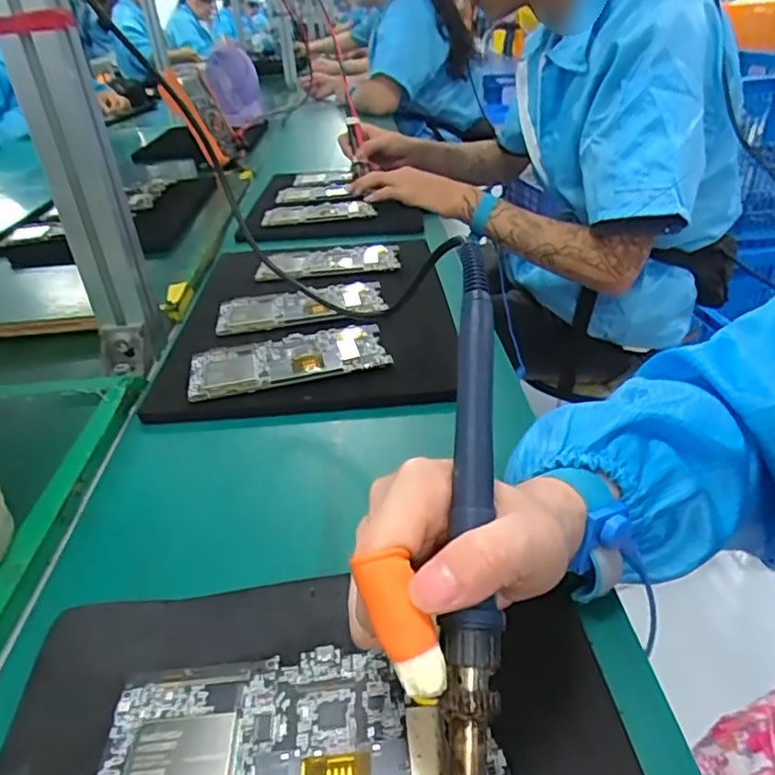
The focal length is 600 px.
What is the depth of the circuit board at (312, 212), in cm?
86.1
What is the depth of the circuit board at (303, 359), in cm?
48.9
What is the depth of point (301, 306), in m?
0.568
